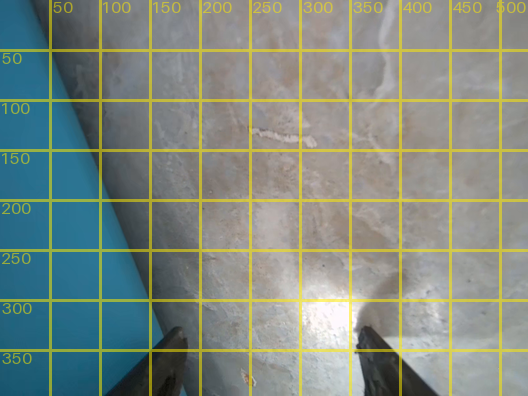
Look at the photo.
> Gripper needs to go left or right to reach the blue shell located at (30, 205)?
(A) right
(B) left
B
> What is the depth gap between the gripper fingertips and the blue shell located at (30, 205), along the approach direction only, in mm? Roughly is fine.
11 millimetres.
